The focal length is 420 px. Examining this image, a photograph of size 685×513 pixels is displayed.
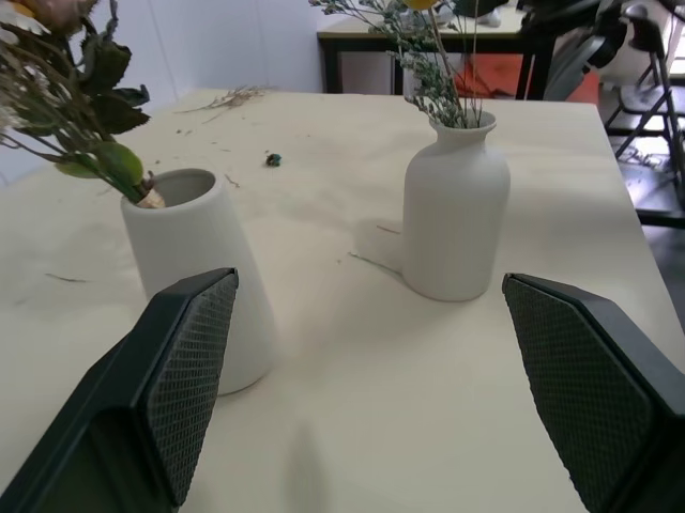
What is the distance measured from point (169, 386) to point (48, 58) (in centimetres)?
18.0

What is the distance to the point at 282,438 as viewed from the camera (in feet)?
0.82

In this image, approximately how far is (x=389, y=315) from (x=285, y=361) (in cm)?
8.8

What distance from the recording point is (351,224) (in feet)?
1.43

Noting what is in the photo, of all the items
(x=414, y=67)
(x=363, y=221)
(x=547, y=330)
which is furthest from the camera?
(x=363, y=221)

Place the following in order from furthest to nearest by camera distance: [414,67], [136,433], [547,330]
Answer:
1. [414,67]
2. [547,330]
3. [136,433]

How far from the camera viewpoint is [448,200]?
28.2 centimetres

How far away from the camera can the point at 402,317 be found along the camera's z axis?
328 mm

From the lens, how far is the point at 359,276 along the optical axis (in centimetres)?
36.8

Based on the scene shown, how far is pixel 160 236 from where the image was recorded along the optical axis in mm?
215

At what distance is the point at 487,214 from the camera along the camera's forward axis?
0.939 feet

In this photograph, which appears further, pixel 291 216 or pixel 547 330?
pixel 291 216

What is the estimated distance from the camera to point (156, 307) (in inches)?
2.96

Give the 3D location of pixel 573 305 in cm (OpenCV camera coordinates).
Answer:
(4.3, 0.9, 7.7)

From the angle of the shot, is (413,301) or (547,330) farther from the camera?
(413,301)

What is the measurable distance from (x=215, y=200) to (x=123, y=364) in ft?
0.54

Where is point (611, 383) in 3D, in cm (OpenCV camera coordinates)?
(4.2, 1.9, 6.5)

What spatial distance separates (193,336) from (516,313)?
72mm

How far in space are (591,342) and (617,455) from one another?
0.02 m

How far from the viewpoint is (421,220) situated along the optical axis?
0.991 ft

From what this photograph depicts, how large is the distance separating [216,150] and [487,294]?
17.95 inches

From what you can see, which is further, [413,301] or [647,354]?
[413,301]

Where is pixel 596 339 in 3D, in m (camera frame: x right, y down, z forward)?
(0.042, 0.013, 0.069)
